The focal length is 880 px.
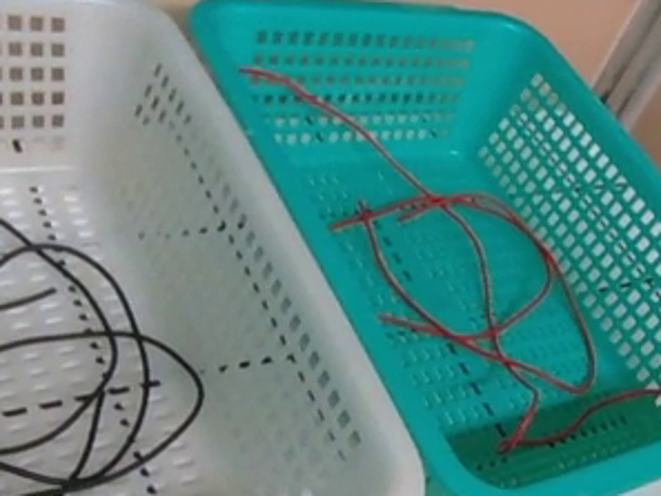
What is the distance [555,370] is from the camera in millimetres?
540

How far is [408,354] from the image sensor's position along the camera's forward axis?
1.701 feet

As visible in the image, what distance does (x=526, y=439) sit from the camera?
49.5cm

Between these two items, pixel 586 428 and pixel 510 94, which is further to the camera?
pixel 510 94

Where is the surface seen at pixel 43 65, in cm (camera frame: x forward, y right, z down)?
(50.5, -15.1, -9.6)

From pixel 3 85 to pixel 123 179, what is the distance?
7.6 centimetres

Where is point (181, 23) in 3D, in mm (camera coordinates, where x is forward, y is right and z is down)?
(608, -95, -145)

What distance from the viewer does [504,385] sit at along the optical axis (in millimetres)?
522

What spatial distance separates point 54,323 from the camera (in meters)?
0.464

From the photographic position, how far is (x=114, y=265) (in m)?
0.502

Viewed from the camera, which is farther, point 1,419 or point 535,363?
point 535,363

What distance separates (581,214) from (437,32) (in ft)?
0.517

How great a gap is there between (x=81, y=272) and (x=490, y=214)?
284 millimetres

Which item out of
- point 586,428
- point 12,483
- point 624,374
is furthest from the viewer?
point 624,374

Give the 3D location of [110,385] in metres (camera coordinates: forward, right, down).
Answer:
(0.446, -0.106, 0.068)

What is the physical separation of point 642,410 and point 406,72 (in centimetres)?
27.7

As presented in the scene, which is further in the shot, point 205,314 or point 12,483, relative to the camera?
point 205,314

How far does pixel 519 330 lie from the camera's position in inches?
21.92

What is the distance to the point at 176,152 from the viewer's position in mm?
477

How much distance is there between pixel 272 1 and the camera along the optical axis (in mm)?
545

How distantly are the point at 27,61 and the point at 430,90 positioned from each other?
267 millimetres

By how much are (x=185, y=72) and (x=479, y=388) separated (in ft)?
0.785

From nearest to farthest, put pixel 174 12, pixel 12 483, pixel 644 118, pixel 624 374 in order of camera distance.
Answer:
pixel 12 483 < pixel 624 374 < pixel 174 12 < pixel 644 118
